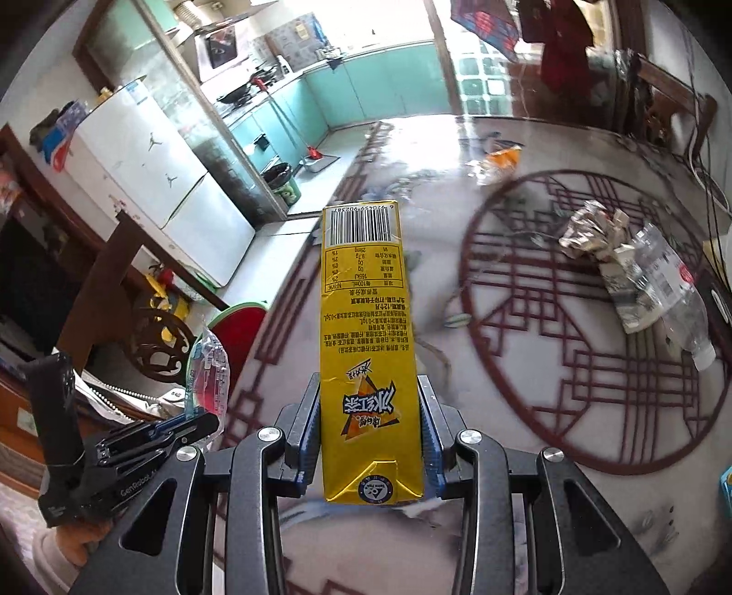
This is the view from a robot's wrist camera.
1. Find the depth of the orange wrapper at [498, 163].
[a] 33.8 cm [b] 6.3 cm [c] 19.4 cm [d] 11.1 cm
a
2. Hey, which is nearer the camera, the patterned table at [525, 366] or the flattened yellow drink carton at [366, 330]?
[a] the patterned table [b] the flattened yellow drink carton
b
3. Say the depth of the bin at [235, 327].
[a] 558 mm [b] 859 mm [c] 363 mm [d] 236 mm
a
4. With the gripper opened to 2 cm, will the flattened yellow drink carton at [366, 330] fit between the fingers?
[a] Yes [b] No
b
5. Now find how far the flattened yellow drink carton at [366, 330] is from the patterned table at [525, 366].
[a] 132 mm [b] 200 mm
b
